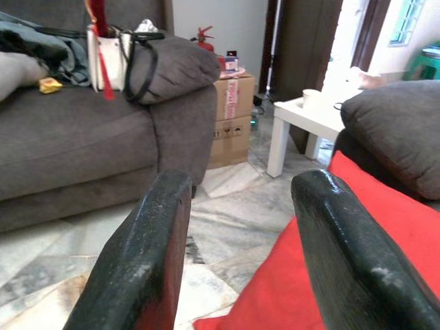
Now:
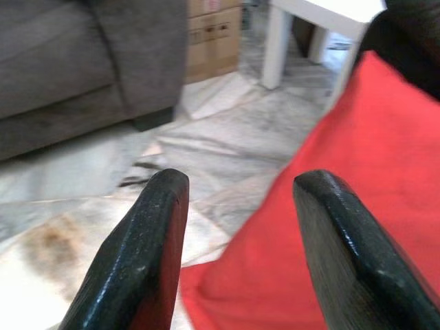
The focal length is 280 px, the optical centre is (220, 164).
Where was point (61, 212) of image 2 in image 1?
hidden
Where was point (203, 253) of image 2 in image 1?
[216, 308]
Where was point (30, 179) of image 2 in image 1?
[72, 237]
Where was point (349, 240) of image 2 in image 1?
on the gripper
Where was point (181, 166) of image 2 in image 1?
[199, 234]
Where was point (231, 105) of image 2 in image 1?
[242, 188]
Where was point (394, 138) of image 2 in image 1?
hidden
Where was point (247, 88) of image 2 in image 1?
[255, 175]
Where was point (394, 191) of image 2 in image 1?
hidden
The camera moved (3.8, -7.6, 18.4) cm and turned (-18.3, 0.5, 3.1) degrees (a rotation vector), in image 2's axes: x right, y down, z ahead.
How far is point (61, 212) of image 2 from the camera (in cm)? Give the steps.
Match in image 1: hidden, so can't triangulate
Estimated depth ~ 73.0 cm
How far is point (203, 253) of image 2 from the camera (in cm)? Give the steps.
Match in image 1: (216, 308)
Lens distortion: small
With the camera's turn undone = (216, 308) rotated by (18.3, -0.5, -3.1) degrees = (219, 208)
Shift in y = 208 - 253 = -45 px
Pixels from centre = 208 - 164 = 44 px
Depth = (focal length * move down - pixels from centre * move ahead) / shift = (280 * (-7.6) - 44 * 18.4) / (-45) = (-2128 - 809.6) / (-45) = -2937.6 / (-45) = 65.3 cm
